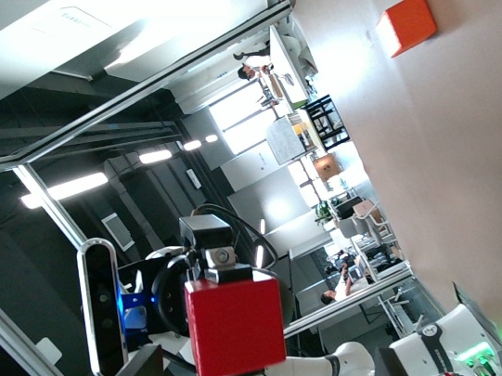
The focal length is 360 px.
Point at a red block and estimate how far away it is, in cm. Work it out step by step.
Position in the image: (235, 325)
Edge pixels: (231, 282), (241, 374)
Size in pixels = √((241 - 231)² + (374 - 282)²) = 93 px
Real size ≈ 6.3 cm
Depth = focal length · real size / size in pixels = 360 · 6.3 / 93 = 24.4 cm
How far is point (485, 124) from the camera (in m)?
0.441
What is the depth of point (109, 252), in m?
0.330
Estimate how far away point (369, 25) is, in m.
0.649
